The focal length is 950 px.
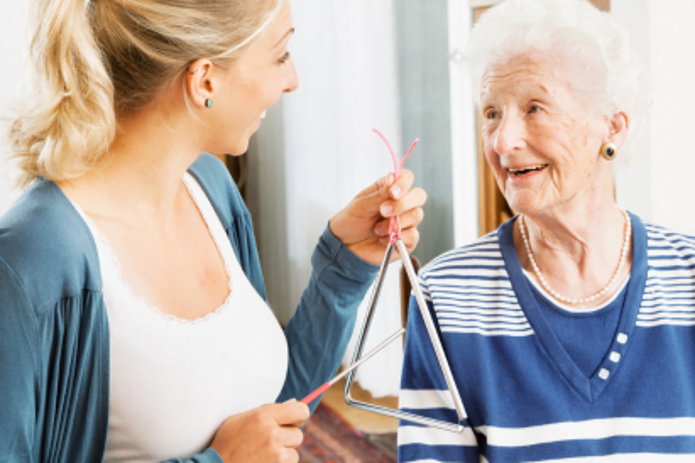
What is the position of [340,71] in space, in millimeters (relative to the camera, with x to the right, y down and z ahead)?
(-27, -673, 3995)

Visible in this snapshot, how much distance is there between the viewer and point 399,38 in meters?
3.69

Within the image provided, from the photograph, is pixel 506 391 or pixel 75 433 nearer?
pixel 75 433

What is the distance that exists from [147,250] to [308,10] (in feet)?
10.7

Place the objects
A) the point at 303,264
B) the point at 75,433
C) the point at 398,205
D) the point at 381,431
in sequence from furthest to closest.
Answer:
the point at 303,264
the point at 381,431
the point at 398,205
the point at 75,433

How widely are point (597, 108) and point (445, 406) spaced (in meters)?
0.49

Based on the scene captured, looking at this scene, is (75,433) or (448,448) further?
(448,448)

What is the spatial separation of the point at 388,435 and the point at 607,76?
2.32m

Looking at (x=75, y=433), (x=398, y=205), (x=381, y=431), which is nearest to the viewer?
(x=75, y=433)

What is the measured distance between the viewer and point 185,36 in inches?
43.4

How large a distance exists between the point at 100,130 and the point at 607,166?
75 cm

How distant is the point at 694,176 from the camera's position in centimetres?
210

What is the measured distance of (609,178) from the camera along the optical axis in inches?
56.0

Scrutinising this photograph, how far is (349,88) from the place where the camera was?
388 cm

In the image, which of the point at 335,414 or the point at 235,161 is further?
the point at 235,161

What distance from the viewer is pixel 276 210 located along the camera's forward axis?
478cm

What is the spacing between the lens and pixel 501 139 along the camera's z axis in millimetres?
1356

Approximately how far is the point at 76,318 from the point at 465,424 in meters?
0.56

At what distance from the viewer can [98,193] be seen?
3.73 feet

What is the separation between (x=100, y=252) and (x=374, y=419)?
8.83ft

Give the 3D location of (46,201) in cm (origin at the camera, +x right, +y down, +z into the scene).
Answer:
(-33, -3, 106)

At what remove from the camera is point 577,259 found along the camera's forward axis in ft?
4.54

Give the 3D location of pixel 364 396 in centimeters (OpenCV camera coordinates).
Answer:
(7, 69, 396)
